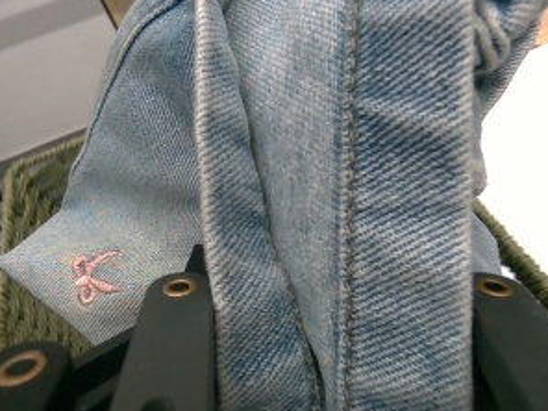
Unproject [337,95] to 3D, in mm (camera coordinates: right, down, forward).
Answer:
(10, -18, 66)

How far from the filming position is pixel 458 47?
0.062 meters

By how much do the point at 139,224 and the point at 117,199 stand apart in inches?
0.54

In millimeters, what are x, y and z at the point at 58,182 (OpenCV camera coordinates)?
(-168, -18, 311)

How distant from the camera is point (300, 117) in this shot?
0.234 ft

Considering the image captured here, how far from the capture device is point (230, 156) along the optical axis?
0.257 feet

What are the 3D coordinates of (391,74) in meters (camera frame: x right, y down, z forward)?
(0.019, -0.021, 0.064)

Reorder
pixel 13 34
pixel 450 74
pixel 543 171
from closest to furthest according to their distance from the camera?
pixel 450 74 < pixel 543 171 < pixel 13 34

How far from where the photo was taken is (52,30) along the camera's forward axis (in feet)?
3.850

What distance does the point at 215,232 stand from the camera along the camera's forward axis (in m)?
0.077

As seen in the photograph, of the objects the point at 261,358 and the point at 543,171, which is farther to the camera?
the point at 543,171

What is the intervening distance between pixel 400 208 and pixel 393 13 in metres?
0.031

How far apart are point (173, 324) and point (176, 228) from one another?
47 mm

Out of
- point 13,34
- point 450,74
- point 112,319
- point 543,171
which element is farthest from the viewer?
point 13,34

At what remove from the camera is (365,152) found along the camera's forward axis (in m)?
0.066

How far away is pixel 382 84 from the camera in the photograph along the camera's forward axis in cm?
6.4

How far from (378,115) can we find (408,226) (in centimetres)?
1.9

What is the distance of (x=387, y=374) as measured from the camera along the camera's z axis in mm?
68

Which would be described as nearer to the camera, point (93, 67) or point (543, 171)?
point (543, 171)

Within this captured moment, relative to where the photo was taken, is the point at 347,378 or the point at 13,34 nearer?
the point at 347,378

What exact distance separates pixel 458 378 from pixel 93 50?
1.427 metres

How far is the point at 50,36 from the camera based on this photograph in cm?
118.2

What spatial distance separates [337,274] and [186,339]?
0.089ft
